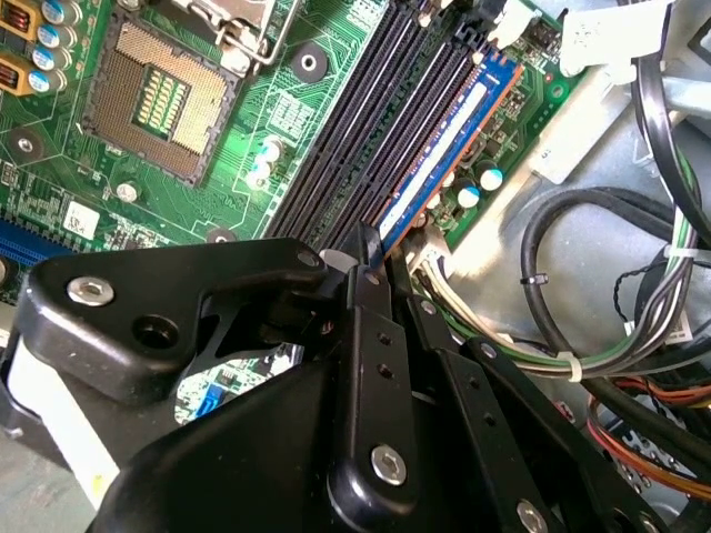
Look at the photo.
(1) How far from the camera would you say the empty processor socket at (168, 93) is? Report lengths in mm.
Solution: It's 147 millimetres away.
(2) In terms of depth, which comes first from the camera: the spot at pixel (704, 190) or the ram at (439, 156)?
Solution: The ram at (439, 156) is the nearer one.
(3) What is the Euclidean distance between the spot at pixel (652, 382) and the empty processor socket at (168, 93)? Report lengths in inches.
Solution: approx 8.5 inches
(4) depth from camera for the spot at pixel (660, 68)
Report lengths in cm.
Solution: Somewhere near 11.7 centimetres.
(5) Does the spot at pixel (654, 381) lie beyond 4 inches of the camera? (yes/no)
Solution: yes
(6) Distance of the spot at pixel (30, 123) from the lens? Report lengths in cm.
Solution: About 15.3 centimetres from the camera.
